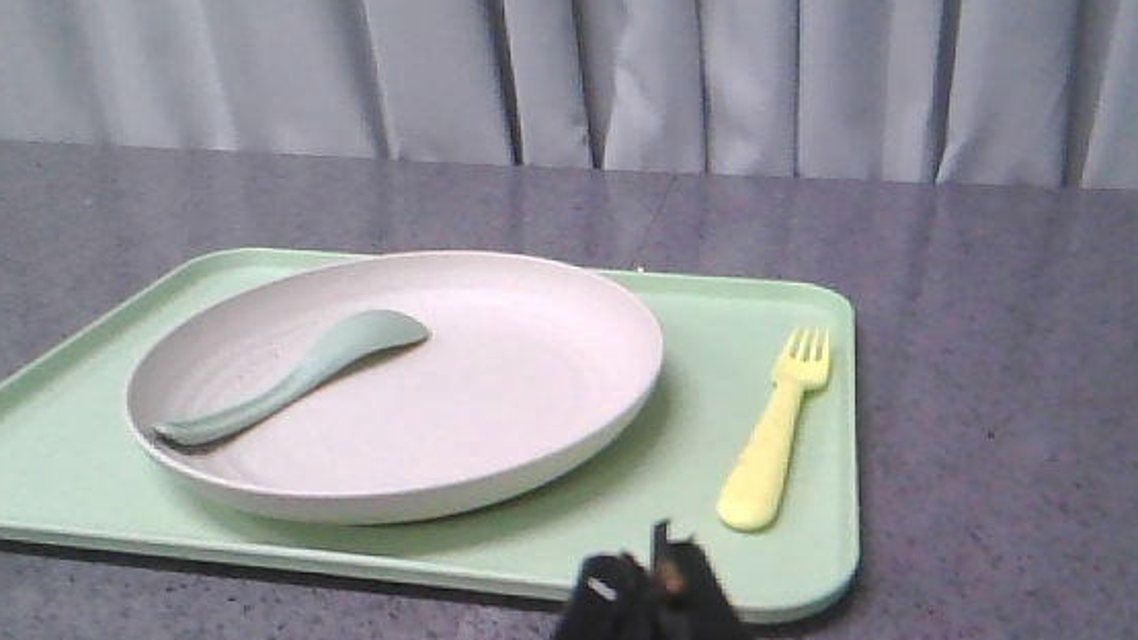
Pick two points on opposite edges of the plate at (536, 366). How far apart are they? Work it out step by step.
Actual span ≈ 21.7 cm
Opposite edges: (125, 412), (660, 364)
Apparent span = √((660 − 125)² + (412 − 364)²) = 537 px
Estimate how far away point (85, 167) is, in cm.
81.0
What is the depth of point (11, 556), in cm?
37.2
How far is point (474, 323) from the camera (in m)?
0.523
